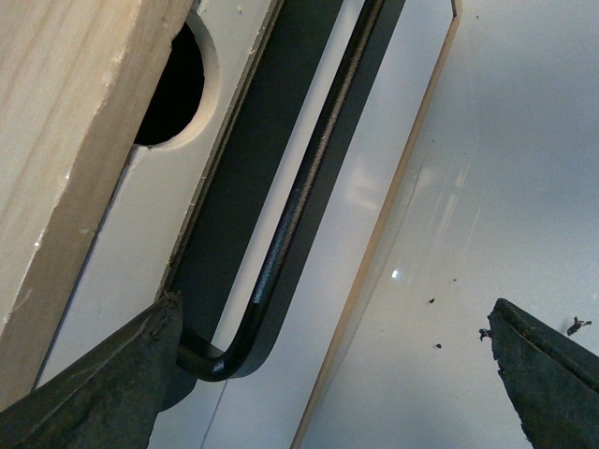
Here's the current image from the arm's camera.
> What is the distance between the camera and pixel (532, 348)?
Estimated at 0.083 m.
> How far is pixel (109, 220) from where the picture was taken?
Somewhere near 0.096 m.
> What's the z-distance of pixel (80, 31) from the camera?
Maybe 0.100 m.
